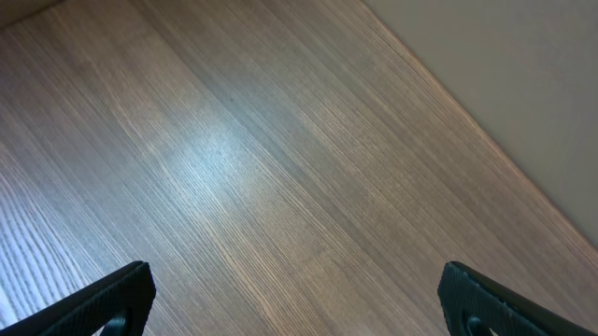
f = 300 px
- Tell me the distance between the camera and the point at (146,218). (Unit: cm) Just the number.
= 34.8
- Report the depth value at the point at (342,158). (Unit: cm) Just the number.
= 39.5
- Say the depth of the point at (22,119). (Unit: cm) Just the number.
= 36.3
- At what distance from the camera does the point at (344,76) appear, in cm? Just the number.
= 42.9
- What's the distance from my viewpoint to the point at (437,107), in cm? Just the number.
= 43.1
